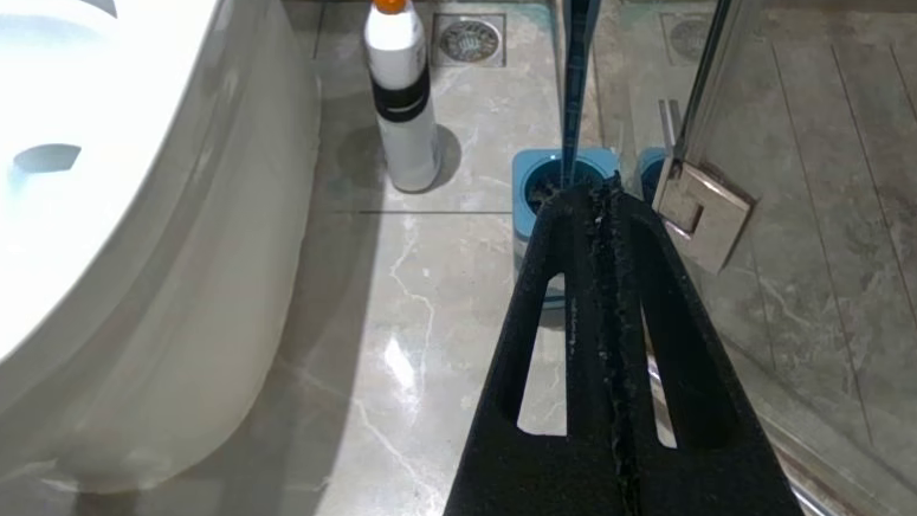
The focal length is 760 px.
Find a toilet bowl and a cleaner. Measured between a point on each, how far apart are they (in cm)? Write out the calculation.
Toilet bowl: pixel (40, 85), depth: about 60.6 cm
Cleaner: pixel (393, 26), depth: about 66.7 cm
Gap in the image plane: about 28.2 cm
Depth gap = 66.7 - 60.6 = 6.1 cm
Distance = sqrt(gap in the image plane^2 + depth gap^2) = sqrt(28.2^2 + 6.1^2) = 28.9 cm
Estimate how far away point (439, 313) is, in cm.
76.2
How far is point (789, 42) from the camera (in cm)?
37.5
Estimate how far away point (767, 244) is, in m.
0.484
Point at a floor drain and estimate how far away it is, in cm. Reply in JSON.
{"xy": [466, 36], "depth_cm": 93.9}
